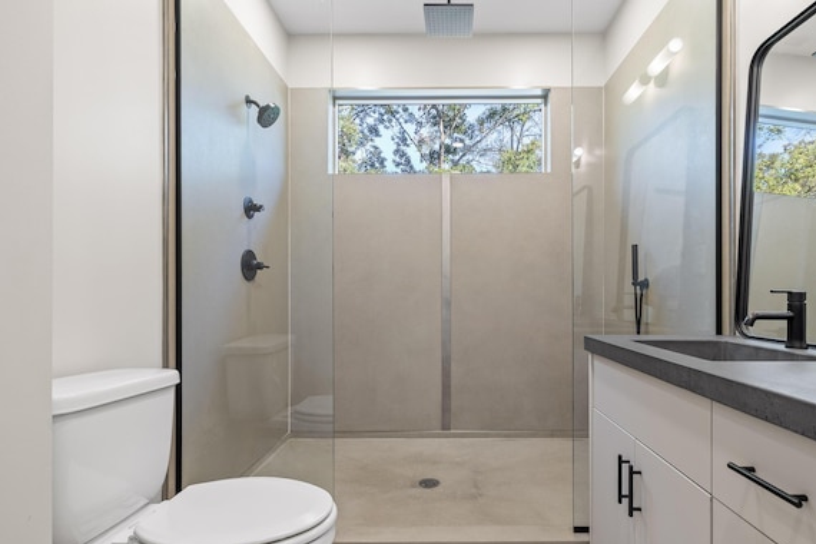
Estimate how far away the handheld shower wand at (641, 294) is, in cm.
196.1
